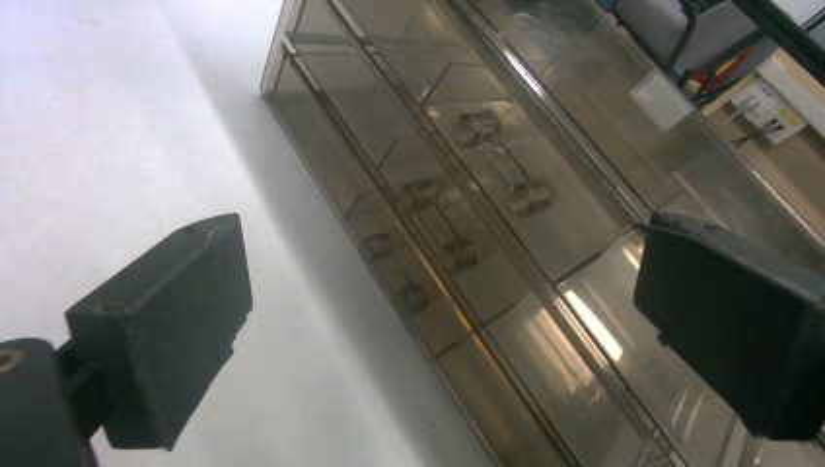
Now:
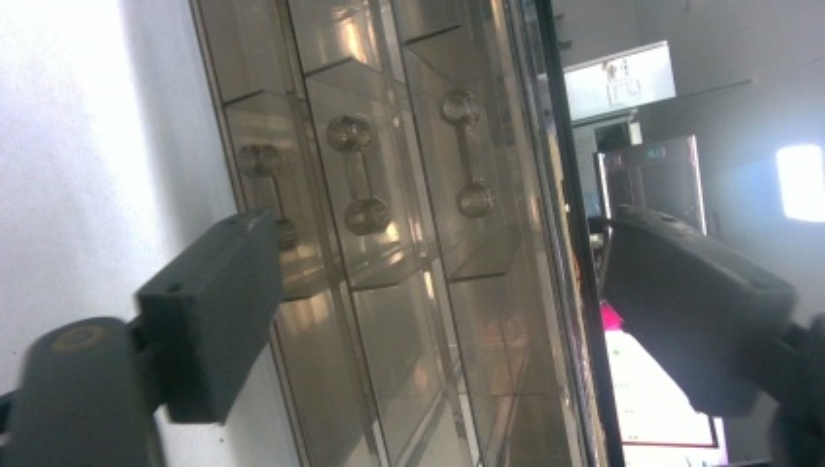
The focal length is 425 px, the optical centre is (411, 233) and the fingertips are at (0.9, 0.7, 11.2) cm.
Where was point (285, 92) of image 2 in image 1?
[374, 188]
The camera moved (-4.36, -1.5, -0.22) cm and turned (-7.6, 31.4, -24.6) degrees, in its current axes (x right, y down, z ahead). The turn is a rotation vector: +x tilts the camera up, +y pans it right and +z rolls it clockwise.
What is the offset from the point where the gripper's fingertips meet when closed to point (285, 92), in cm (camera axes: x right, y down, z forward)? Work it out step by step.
Same point in image 1: (374, 188)
Lens distortion: small
Without the rotation = (374, 188) rotated by (7.6, -31.4, 24.6) degrees = (147, 41)
Shift in x = 147 − 285 = -138 px
Pixels from centre = 147 − 411 = -264 px
Depth = (focal length × move right − pixels from centre × move ahead) ÷ shift = (425 × (-4.36) − (-264) × (-0.22)) ÷ (-138) = (-1853 − 58.08) ÷ (-138) = -1911.08 ÷ (-138) = 13.8 cm
Right of the camera = (x − centre x) × depth ÷ focal length = (285 − 411) × 13.8 ÷ 425 = -4.1 cm
Down from the camera = (y − centre y) × depth ÷ focal length = (92 − 233) × 13.8 ÷ 425 = -4.6 cm
Offset = (right, down, depth) − fingertips = (-4.1, -4.6, 13.8) − (0.9, 0.7, 11.2) = (-5.0, -5.3, 2.6) cm
If I closed now, would that point be between the fingertips? no
